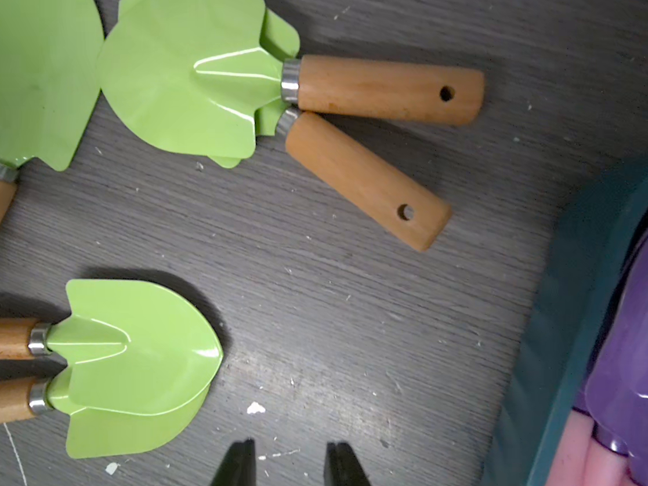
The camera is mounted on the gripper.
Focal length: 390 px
Operator: If I crop a thin strip at a time from the left side, which of the wooden handle near (408, 210) or the shovel near (25, 84) stays in the picture longer?
Robot: the wooden handle
Operator: If the robot grabbed the wooden handle near (408, 210) when it meant to grab the shovel near (25, 84), did it err to the left or right?
Robot: right
